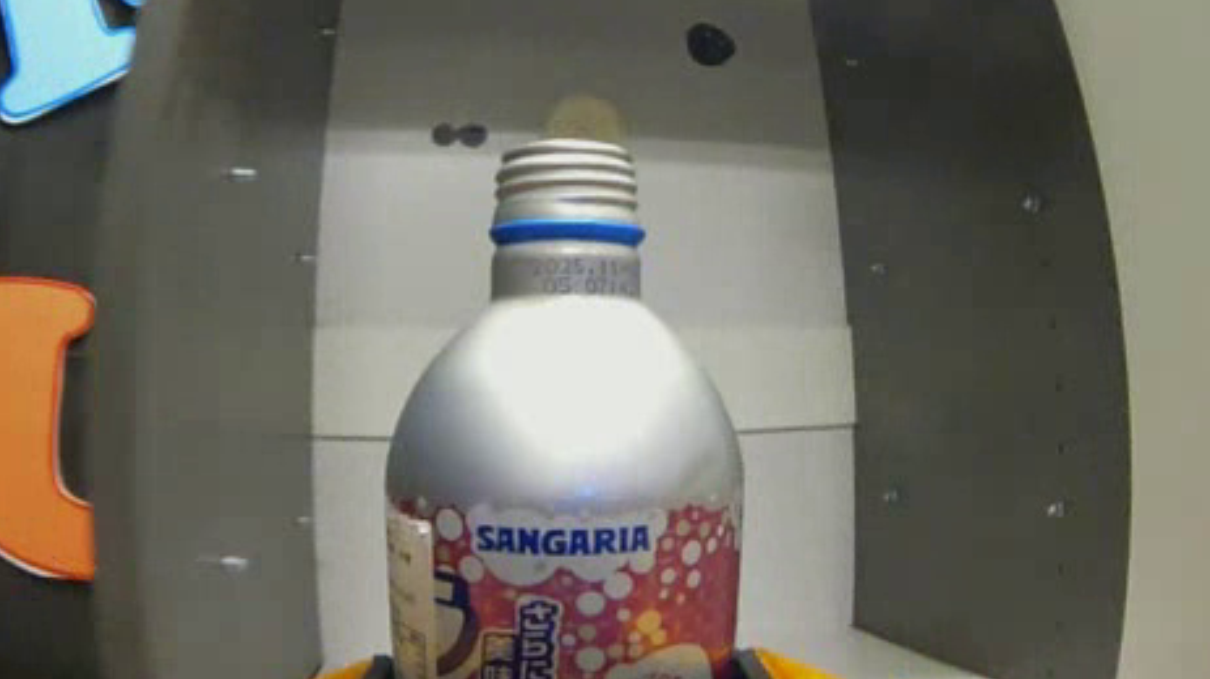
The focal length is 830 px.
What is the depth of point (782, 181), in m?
0.55
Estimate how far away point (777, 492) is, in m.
0.51
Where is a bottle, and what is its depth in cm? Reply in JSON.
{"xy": [565, 479], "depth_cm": 11.3}
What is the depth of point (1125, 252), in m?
0.27
